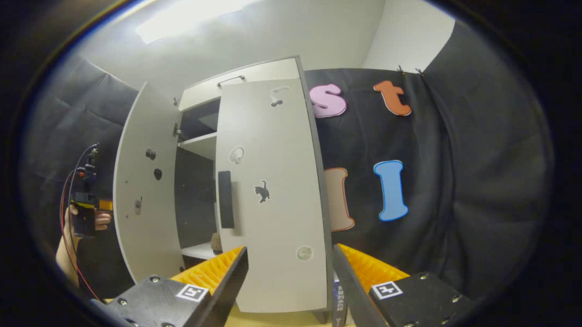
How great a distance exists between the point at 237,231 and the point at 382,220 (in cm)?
65.5

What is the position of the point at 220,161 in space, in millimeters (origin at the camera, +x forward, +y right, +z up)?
(479, -206, 10)

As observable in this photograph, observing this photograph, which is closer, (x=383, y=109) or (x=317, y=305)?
(x=317, y=305)

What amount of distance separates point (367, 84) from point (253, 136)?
0.807m

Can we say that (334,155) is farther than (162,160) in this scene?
Yes

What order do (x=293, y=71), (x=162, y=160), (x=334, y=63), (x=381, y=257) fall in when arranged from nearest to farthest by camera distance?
(x=162, y=160) < (x=293, y=71) < (x=381, y=257) < (x=334, y=63)

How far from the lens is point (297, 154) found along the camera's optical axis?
0.453 metres

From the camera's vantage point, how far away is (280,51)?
169.9 cm

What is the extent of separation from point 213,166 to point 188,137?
249 millimetres

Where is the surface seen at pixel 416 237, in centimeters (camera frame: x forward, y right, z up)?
(64.2, 65.3, -41.3)

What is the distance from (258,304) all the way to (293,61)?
97.1 centimetres

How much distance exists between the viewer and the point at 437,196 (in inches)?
26.01

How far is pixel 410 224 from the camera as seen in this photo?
0.666 metres

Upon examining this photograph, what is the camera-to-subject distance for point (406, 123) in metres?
0.774

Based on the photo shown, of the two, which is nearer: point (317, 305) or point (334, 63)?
point (317, 305)

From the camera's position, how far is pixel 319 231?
1.281ft

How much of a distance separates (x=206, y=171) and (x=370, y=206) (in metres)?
0.804

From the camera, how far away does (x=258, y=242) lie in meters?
0.402

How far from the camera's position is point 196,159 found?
700 mm

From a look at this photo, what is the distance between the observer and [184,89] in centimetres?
63.7

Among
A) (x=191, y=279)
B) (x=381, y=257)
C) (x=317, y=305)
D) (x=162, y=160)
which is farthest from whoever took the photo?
(x=381, y=257)

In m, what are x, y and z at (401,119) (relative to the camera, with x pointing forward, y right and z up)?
(0.783, 0.600, 0.287)

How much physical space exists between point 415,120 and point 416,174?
0.347m
